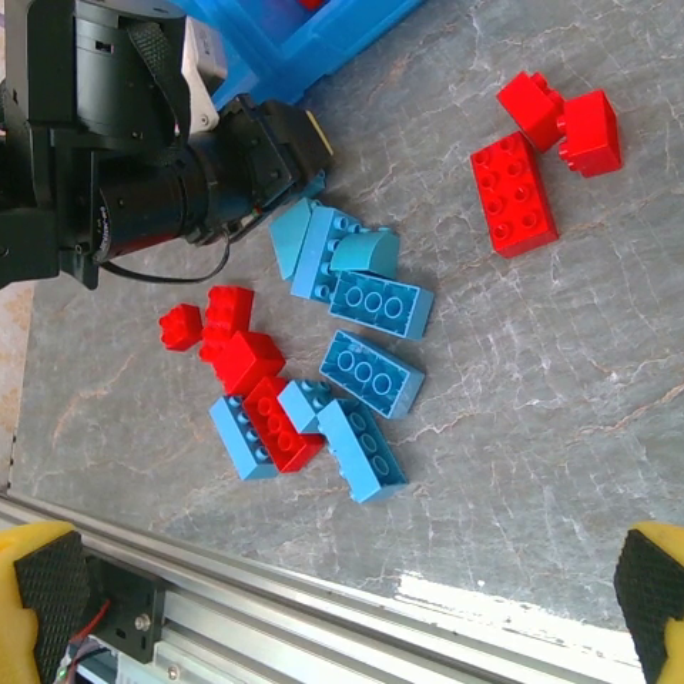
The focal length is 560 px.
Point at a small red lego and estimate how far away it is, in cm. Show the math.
Position in the image: (590, 150)
Opposite edges: (582, 95), (593, 176)
Apparent span = sqrt((593 - 582)^2 + (176 - 95)^2) = 82 px
Real span ≈ 4.1 cm
Depth = focal length * real span / apparent span = 560 * 4.1 / 82 = 28.0 cm
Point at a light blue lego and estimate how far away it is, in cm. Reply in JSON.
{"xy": [359, 366], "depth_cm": 35.4}
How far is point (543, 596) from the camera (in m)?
0.291
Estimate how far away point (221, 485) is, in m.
0.450
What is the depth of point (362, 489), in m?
0.331
